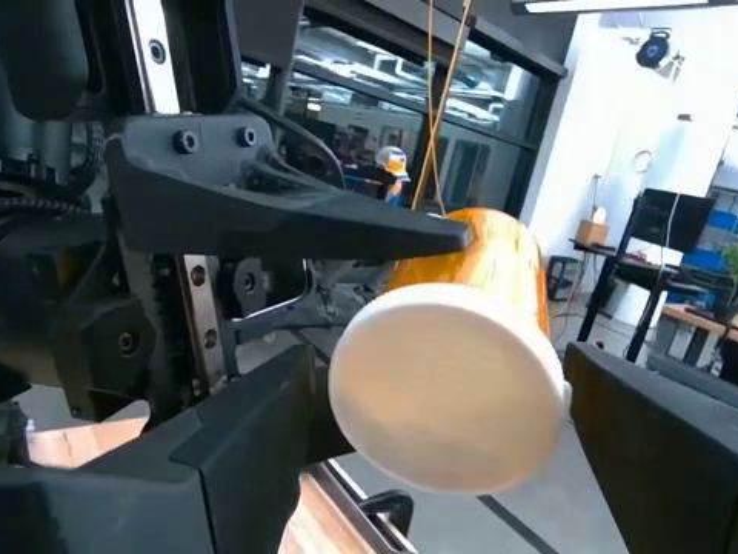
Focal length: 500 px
The white cap @ (x=445, y=391) lies at roughly 93 mm from the camera.
Measured in 3D, the distance from the white cap @ (x=445, y=391) to the spot at (x=243, y=511) is 41 mm.
Measured in 3D, the distance from the spot at (x=82, y=285) to the spot at (x=703, y=71) is 5673 mm.
Seen from the camera, the spot at (x=703, y=71) lies at a depth of 4414 mm.
In camera coordinates, the spot at (x=243, y=530) has a depth of 71 mm.
From where the picture was taken, the spot at (x=718, y=317) is about 2699 mm away.
From the spot at (x=718, y=317) to the spot at (x=566, y=165) it is 2701 mm.
